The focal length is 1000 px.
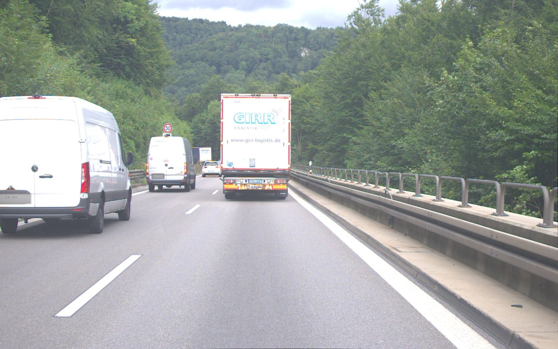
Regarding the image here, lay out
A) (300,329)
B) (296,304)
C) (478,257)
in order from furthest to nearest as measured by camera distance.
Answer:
1. (478,257)
2. (296,304)
3. (300,329)

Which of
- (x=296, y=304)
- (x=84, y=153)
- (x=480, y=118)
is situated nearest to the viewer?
(x=296, y=304)

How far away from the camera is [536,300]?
994 centimetres

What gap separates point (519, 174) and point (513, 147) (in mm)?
777

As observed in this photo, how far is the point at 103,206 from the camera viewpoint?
19121 millimetres

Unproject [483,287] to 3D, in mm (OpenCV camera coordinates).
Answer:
(2300, 1288, 11117)

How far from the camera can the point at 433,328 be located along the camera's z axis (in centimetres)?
920

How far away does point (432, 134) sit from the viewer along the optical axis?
4875cm

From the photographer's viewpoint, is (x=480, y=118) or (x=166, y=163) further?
(x=166, y=163)

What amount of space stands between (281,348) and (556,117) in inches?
802

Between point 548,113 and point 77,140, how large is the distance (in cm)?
1480

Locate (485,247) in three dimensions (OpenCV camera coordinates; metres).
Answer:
(2.45, 0.89, 11.72)

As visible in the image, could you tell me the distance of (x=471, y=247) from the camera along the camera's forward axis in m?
12.3

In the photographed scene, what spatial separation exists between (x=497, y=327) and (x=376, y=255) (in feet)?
23.3

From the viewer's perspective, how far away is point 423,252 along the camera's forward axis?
15.1 metres

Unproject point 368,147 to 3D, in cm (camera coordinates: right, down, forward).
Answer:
(683, -173, 7455)

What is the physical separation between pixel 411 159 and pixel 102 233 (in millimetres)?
35136

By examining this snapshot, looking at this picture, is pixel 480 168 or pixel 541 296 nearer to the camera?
pixel 541 296

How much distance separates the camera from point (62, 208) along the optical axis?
56.3ft

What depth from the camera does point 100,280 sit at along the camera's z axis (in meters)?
12.4

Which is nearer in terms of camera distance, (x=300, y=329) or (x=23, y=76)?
(x=300, y=329)

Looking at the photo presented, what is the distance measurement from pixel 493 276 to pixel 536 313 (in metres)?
2.59

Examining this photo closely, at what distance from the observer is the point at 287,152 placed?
1393 inches
